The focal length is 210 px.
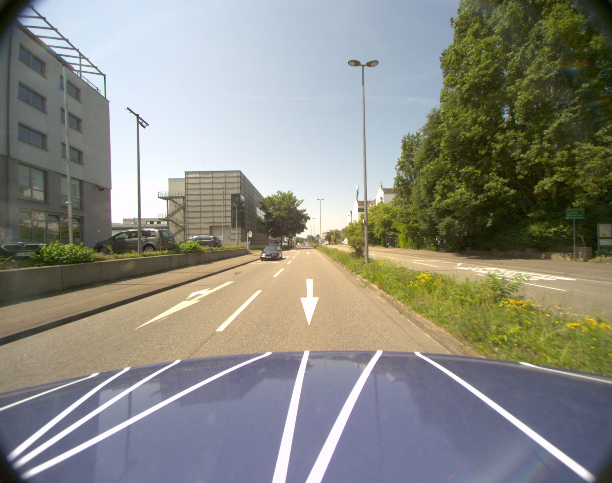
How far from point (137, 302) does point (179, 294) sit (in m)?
1.22

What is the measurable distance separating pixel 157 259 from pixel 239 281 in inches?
209

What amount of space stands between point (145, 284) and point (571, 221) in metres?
24.8

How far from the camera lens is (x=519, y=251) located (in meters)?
16.6

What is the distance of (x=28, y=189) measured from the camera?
15.9 metres

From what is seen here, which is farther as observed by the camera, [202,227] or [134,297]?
[202,227]

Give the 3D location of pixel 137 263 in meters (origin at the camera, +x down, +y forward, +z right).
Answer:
(0.93, 10.00, -7.91)

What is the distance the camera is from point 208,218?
41.6 meters

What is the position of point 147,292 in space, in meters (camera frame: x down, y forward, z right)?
(1.70, 7.51, -5.58)

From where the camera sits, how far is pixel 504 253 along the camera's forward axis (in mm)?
17690

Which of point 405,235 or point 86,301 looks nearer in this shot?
point 86,301

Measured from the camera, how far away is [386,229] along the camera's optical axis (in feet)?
135

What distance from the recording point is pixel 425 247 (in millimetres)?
30008

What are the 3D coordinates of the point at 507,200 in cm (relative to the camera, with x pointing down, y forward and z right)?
(-303, 1514, 1408)

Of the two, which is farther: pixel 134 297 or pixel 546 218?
pixel 546 218

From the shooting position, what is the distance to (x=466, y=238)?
21481 mm

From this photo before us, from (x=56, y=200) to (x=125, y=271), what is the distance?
15.9 meters

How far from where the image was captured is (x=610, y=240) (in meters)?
13.7

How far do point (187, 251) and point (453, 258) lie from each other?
69.1 ft

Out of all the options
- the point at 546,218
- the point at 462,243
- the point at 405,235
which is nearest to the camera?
the point at 546,218

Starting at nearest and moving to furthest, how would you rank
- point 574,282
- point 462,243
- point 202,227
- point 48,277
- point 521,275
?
point 48,277, point 574,282, point 521,275, point 462,243, point 202,227

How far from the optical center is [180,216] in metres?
45.7

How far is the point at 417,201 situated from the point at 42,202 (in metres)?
33.7
